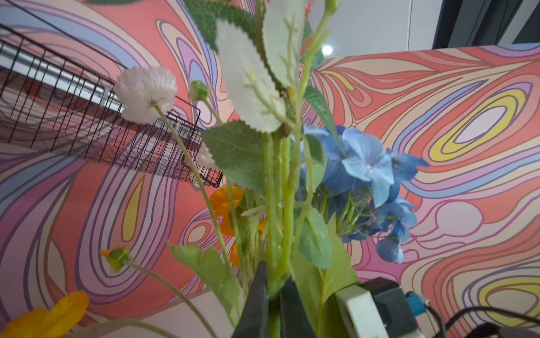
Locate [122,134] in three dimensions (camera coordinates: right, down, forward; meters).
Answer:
(-0.313, -0.063, 0.394)

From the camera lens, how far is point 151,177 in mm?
457

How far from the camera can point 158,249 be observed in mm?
508

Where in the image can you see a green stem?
(287,205)

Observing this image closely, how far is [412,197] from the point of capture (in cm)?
54.7

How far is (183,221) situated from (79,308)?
0.377m

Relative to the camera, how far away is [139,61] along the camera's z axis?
1.275 ft

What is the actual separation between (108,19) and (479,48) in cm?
89.8

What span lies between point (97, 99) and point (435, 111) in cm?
81.2

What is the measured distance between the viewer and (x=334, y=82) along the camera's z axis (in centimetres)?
75.2

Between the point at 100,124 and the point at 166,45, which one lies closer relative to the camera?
the point at 100,124

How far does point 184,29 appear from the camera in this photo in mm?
446

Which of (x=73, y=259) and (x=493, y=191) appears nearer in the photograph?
(x=73, y=259)

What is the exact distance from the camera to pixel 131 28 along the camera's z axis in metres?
0.370

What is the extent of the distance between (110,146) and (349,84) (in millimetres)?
748

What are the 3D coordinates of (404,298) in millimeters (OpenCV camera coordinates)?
(100, 93, 142)

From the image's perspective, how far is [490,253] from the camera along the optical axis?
0.449m

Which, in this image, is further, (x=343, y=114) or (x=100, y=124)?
(x=343, y=114)
